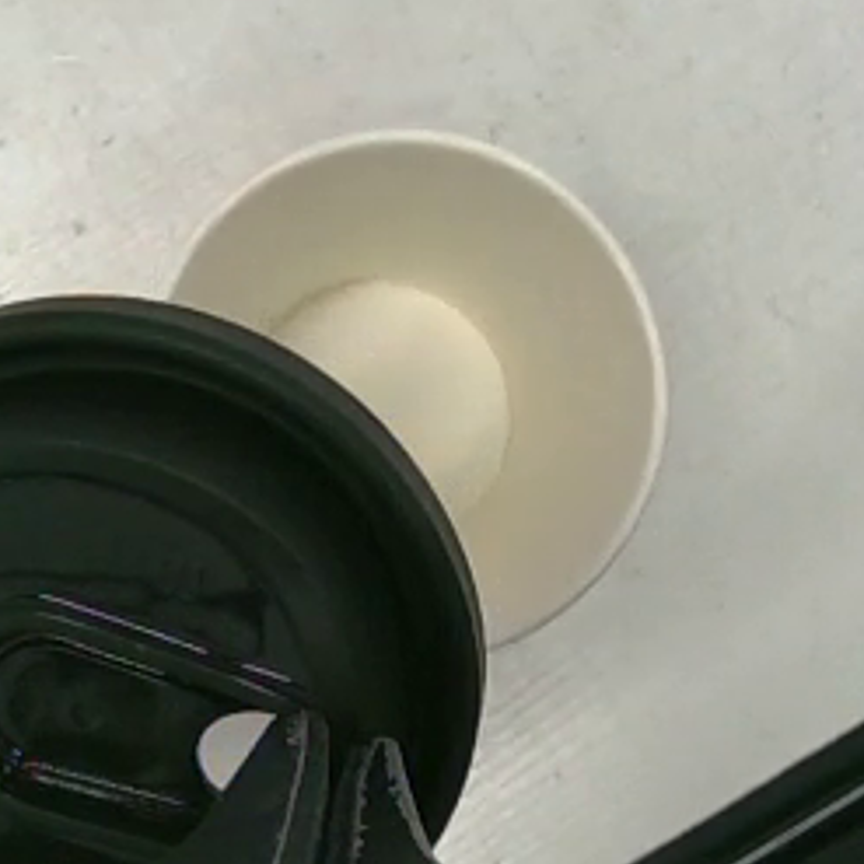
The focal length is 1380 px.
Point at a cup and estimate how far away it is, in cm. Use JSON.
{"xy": [425, 264], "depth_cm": 28.7}
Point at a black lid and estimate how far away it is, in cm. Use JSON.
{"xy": [96, 526], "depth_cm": 14.7}
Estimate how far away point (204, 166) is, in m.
0.308
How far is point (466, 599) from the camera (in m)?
0.158
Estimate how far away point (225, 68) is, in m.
0.306
